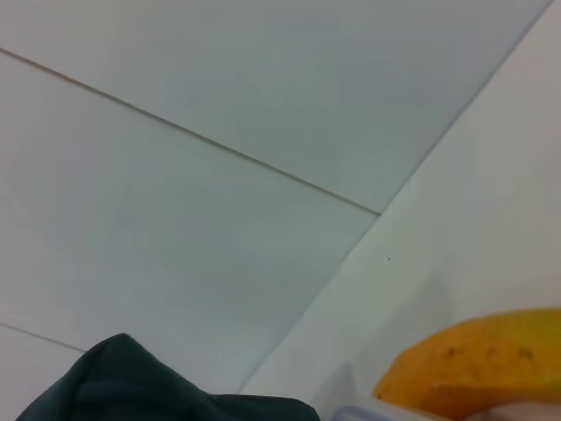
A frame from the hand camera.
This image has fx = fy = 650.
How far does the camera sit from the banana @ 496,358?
The banana @ 496,358 sits about 25.9cm away.

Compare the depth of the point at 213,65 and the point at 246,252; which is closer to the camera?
The point at 213,65.

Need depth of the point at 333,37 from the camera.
46.6cm from the camera.

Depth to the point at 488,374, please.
It's about 26.2cm away.

